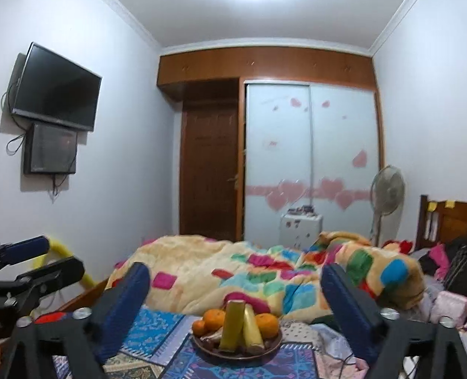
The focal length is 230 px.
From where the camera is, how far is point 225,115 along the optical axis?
9.851 ft

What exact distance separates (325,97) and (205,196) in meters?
1.947

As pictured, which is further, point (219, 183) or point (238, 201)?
point (219, 183)

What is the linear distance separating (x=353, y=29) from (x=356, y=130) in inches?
44.91

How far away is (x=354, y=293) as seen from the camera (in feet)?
0.294

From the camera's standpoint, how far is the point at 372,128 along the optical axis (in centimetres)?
210.3

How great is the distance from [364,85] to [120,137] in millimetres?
2597

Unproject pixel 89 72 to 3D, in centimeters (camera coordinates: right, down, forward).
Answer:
(-102.8, -86.3, 126.1)

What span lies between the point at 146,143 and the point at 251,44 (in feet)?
5.383

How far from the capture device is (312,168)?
2.240m

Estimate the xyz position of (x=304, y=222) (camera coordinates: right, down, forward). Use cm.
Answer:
(60.5, 27.6, 189.0)

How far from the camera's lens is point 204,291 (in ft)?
2.485

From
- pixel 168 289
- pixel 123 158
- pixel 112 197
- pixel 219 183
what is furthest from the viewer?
pixel 219 183

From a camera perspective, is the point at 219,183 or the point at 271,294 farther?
the point at 219,183

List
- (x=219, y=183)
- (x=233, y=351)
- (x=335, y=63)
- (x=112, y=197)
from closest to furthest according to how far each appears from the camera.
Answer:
(x=233, y=351) → (x=112, y=197) → (x=335, y=63) → (x=219, y=183)

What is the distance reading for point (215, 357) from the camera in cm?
36.7

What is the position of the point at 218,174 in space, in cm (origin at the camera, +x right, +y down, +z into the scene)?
(-20.3, -20.3, 302.3)

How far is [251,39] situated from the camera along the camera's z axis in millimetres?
2243

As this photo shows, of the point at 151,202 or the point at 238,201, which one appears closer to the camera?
the point at 238,201

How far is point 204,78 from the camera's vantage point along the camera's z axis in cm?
237.8

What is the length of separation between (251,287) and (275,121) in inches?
75.31

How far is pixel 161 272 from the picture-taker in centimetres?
85.4

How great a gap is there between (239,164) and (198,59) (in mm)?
1357
